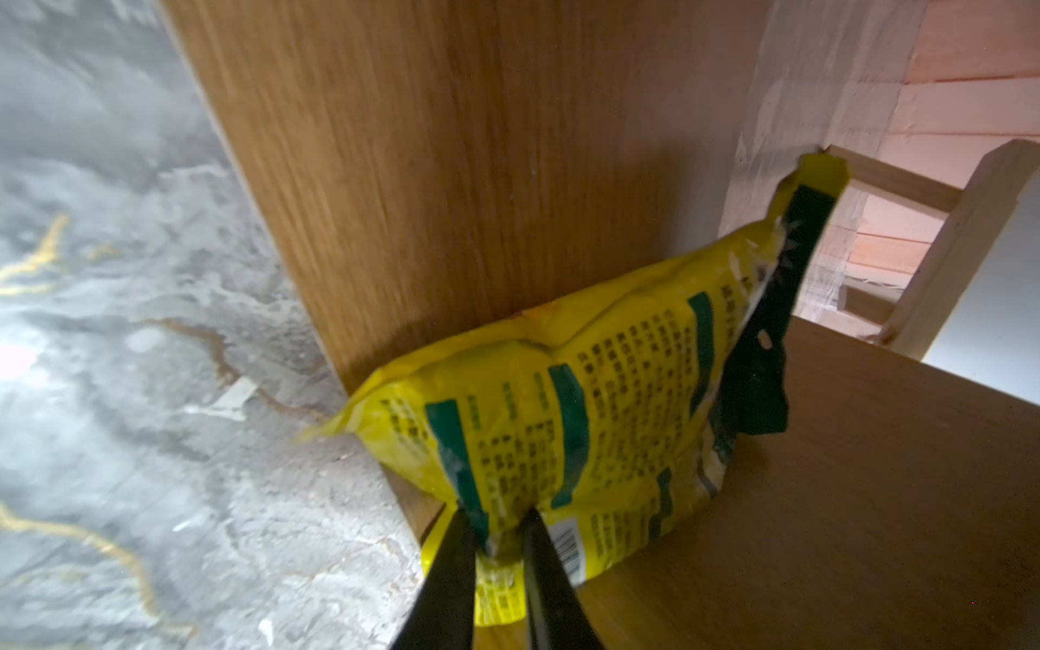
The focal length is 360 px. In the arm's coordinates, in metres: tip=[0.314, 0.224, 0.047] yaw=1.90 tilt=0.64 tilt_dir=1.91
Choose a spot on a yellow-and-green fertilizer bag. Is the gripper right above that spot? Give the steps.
Yellow-and-green fertilizer bag: at (579, 411)
Going straight down, the gripper lands at: (503, 528)
Offset right in the image ~ 0.016 m
Offset up in the image ~ 0.034 m
Image right, in the arm's axes = (cos(yaw), sin(yaw)) = (cos(1.90), sin(1.90)) = (-0.323, 0.946)
Image up, in the arm's axes = (-sin(yaw), cos(yaw)) = (-0.946, -0.323)
Move = offset right * image right + offset up * image up = 0.016 * (-0.323, 0.946) + 0.034 * (-0.946, -0.323) = (-0.037, 0.004) m
New position = tip + move = (0.314, 0.224) + (-0.037, 0.004) = (0.277, 0.228) m
Length of the move = sqrt((-0.037)**2 + 0.004**2) = 0.037 m
Lined up (within 0.02 m)? 0.037 >= 0.02, so no
